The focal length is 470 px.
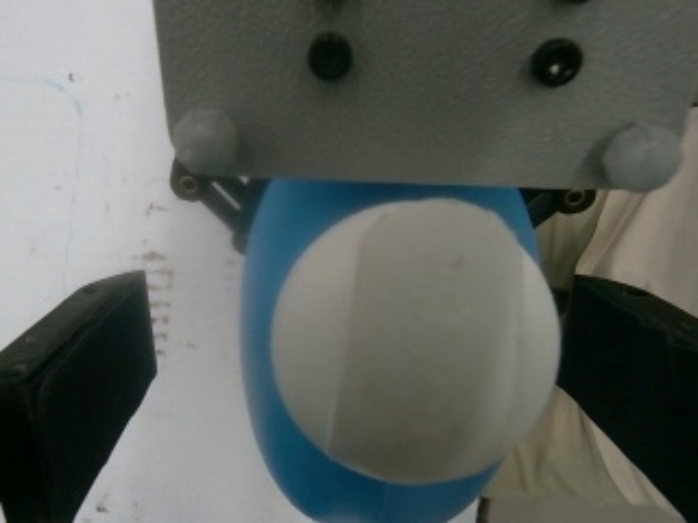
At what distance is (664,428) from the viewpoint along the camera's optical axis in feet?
0.25

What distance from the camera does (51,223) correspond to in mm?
309

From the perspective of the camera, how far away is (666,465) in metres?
0.08

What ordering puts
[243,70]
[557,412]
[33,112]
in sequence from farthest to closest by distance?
[557,412]
[33,112]
[243,70]

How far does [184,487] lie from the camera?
1.038 feet

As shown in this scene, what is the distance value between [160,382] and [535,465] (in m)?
0.34

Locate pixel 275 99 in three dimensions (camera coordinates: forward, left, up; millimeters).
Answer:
(61, 10, 21)

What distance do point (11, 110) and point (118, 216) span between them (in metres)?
0.11

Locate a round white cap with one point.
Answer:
[413, 336]

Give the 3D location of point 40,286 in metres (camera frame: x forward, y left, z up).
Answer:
(0.309, 0.215, -0.018)

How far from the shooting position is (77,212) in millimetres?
310

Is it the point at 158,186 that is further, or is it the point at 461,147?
the point at 158,186

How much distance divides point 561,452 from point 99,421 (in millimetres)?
446

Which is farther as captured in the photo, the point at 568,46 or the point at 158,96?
the point at 158,96

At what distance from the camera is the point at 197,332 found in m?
0.32

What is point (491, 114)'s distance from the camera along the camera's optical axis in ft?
0.21

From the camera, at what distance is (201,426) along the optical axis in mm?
317

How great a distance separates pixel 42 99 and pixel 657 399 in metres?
0.37
